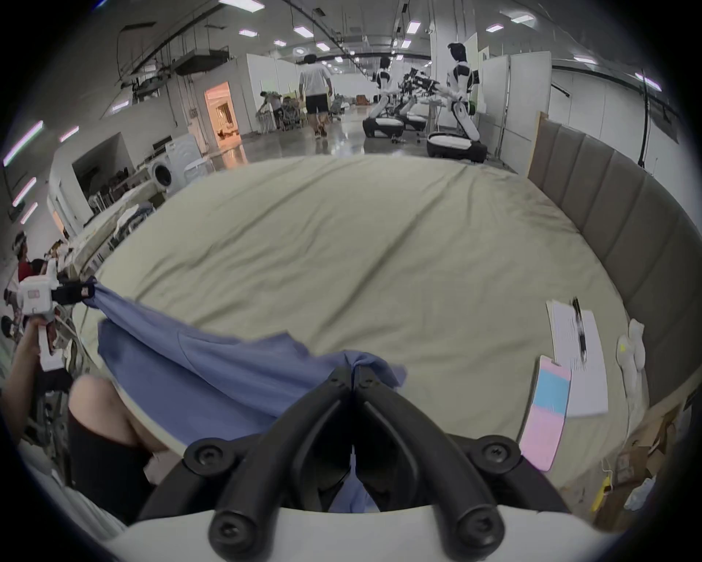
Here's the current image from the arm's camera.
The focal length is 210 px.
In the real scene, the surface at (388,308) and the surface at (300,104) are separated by 732 centimetres, point to point.
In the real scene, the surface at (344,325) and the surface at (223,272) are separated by 27 centimetres, point to point.
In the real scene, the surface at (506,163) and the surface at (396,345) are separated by 335 centimetres, point to point.
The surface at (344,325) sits 29 centimetres from the camera.
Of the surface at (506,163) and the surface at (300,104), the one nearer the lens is the surface at (506,163).
